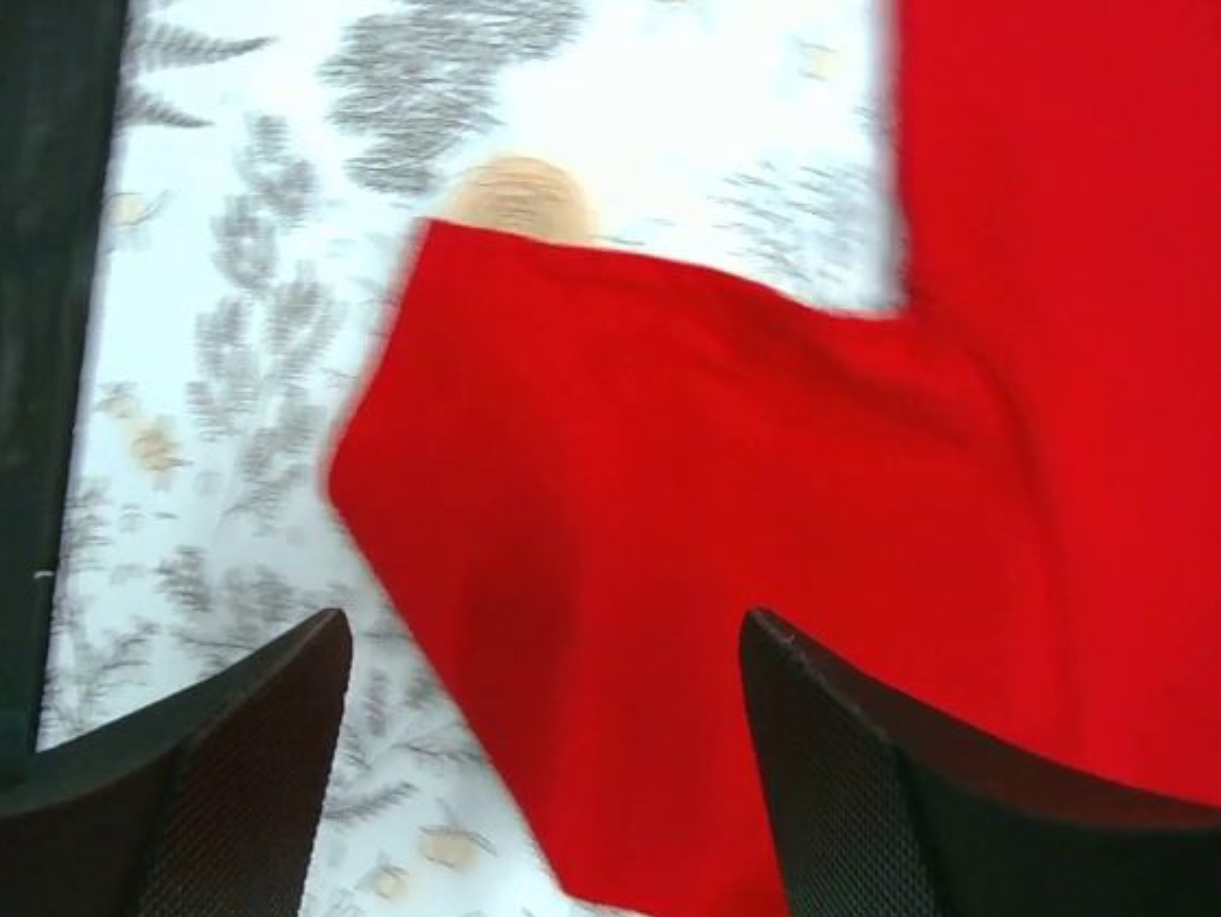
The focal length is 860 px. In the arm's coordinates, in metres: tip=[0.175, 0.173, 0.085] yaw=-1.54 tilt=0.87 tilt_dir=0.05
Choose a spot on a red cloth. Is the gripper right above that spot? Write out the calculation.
Red cloth: at (605, 454)
Going straight down, the gripper lands at: (550, 593)
Offset right in the image ≈ 0.013 m
Offset up in the image ≈ 0.036 m
Image right, in the arm's axes = (cos(yaw), sin(yaw)) = (cos(-1.54), sin(-1.54)) = (0.031, -1.000)
Image up, in the arm's axes = (-sin(yaw), cos(yaw)) = (1.000, 0.031)
Move = offset right · image right + offset up · image up = 0.013 · (0.031, -1.000) + 0.036 · (1.000, 0.031) = (0.036, -0.012) m
New position = tip + move = (0.175, 0.173) + (0.036, -0.012) = (0.211, 0.161) m
Distance to move = √(0.036² + (-0.012)²) = 0.038 m
Lined up (within 0.02 m)? 0.038 ≥ 0.02, so no
